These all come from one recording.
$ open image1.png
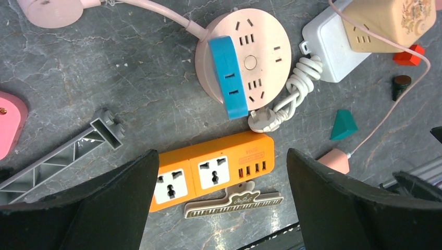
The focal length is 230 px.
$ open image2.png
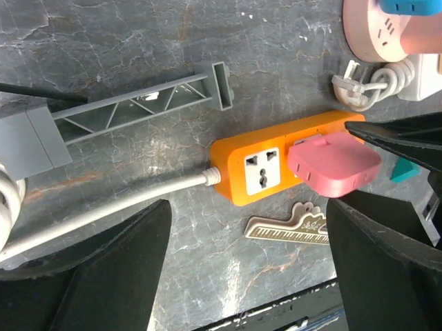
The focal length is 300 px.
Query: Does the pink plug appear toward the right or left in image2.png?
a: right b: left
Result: a
